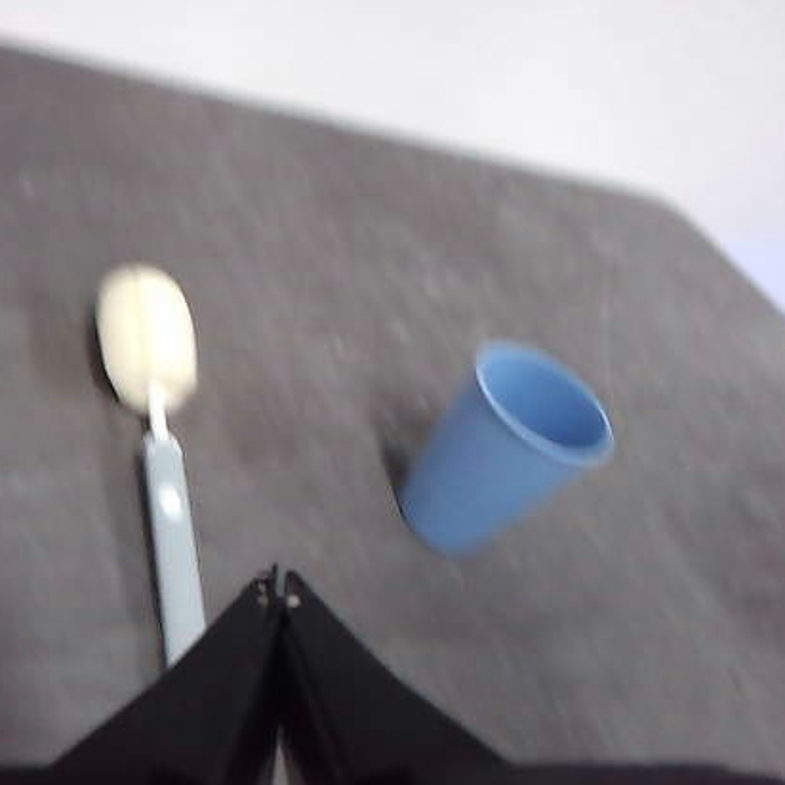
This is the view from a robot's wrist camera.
Question: The cup would vanish from the frame earliest under a pan in which direction, right or left?
Answer: left

Question: Would you agree or disagree that, from the camera's view, the cup is not on the gripper's left?
Answer: agree

